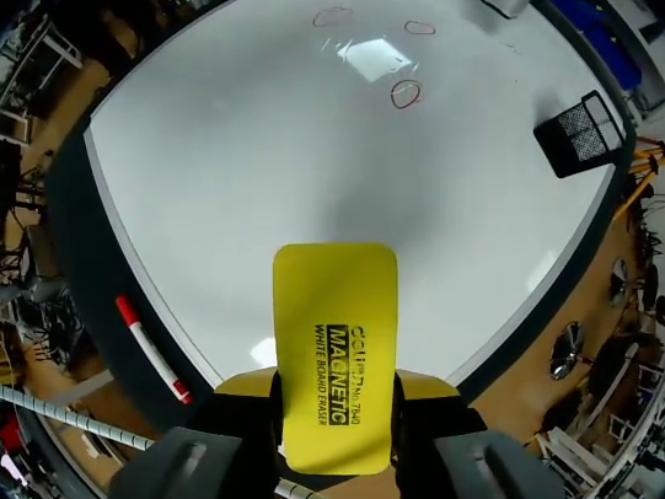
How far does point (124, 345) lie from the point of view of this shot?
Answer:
8.9 inches
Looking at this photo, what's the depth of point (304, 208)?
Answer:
8.8 inches
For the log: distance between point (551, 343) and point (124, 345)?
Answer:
21.5 inches
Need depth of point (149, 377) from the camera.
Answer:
8.9 inches
